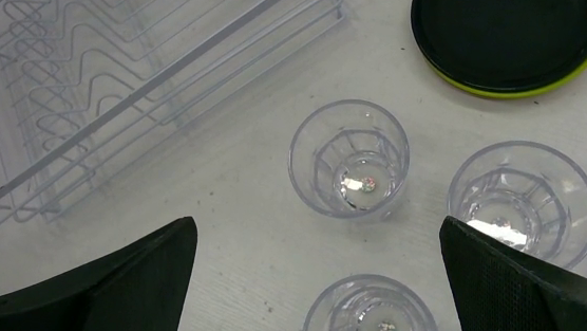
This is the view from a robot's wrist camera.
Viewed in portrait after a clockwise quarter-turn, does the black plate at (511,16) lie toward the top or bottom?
bottom
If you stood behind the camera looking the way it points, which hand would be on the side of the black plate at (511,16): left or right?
right
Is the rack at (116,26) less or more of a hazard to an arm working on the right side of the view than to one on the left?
less
